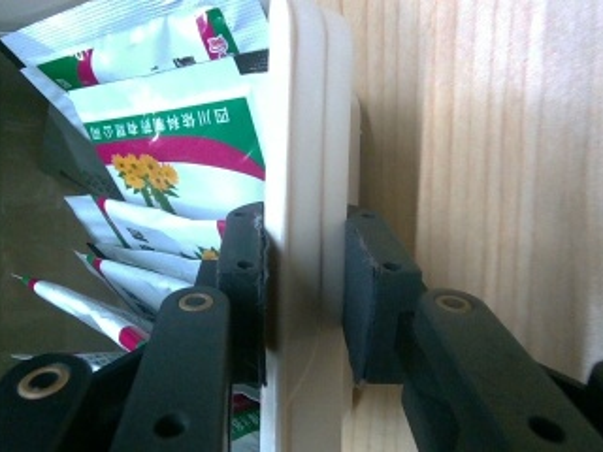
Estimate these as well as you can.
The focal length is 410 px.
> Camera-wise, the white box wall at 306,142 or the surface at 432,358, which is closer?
the surface at 432,358
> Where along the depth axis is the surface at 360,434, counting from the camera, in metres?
0.154 m
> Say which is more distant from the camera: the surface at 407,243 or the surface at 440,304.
the surface at 407,243
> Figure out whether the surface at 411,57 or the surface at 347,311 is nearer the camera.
the surface at 347,311
